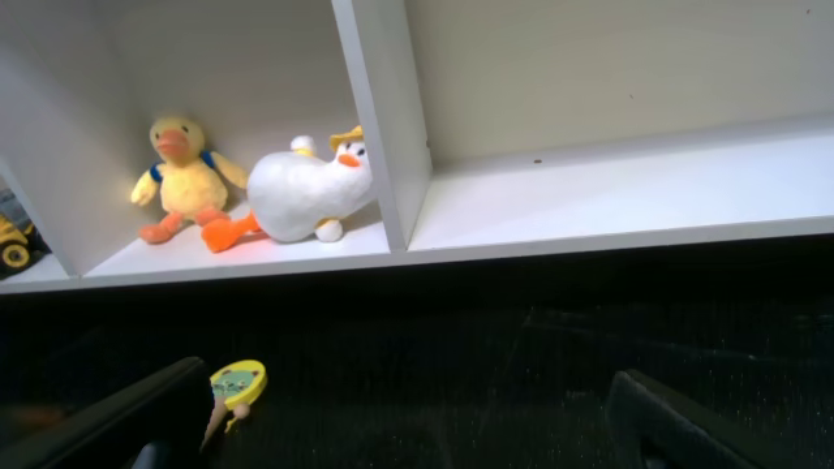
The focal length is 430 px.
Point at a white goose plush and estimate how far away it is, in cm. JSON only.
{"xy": [308, 190], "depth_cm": 34.0}
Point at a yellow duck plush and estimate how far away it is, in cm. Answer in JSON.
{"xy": [192, 190], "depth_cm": 43.9}
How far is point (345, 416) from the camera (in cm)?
30.7
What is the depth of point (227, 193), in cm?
47.6
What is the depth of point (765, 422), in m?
0.248
